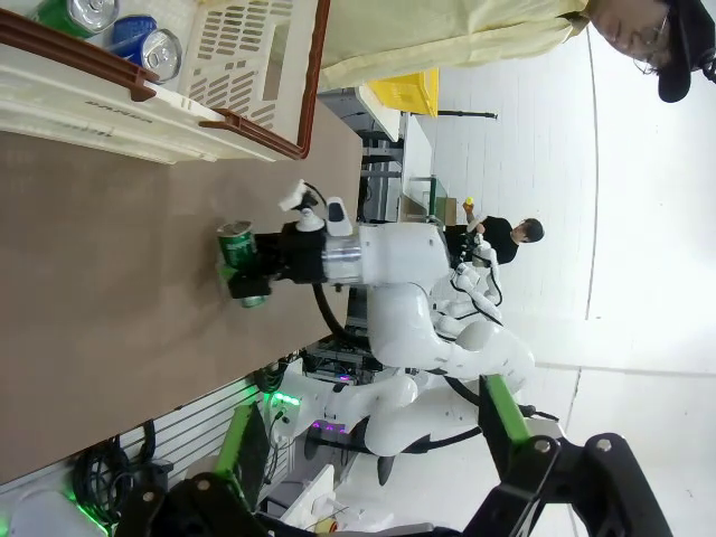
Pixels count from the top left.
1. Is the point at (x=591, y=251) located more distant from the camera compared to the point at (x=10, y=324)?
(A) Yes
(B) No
(A) Yes
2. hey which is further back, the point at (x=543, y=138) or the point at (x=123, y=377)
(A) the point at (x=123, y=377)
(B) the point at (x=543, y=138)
(B) the point at (x=543, y=138)
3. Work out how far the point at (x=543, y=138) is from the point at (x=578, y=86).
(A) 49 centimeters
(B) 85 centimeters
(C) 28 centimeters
(B) 85 centimeters
